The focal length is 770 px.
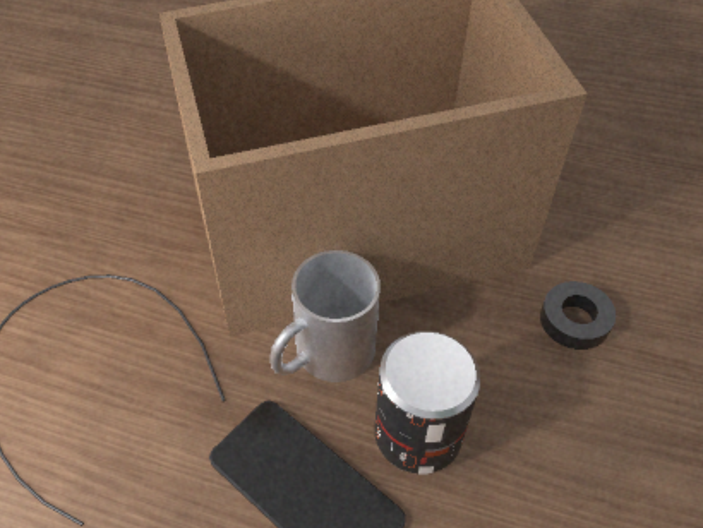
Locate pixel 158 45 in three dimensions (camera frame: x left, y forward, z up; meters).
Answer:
(0.250, 0.981, 0.283)

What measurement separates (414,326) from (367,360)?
6.6cm

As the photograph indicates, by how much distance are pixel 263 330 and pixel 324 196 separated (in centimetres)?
17.9

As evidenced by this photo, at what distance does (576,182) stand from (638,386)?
0.244 metres

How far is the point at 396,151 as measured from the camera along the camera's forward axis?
58.4cm

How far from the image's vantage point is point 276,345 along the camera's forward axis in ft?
2.041

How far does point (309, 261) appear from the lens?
648mm

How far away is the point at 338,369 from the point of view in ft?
2.204

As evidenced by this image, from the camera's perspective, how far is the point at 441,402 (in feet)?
1.832

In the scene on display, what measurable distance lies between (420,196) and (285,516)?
0.279m

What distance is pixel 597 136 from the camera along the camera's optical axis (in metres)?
0.885

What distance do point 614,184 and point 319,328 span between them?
1.307 ft

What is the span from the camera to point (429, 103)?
2.692 feet

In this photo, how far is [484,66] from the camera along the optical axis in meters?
0.737

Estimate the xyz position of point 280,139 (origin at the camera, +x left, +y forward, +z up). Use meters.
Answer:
(0.074, 0.797, 0.129)

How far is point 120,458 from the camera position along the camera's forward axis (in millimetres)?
641

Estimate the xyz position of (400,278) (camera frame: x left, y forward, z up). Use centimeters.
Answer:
(-4.5, 72.0, -1.4)
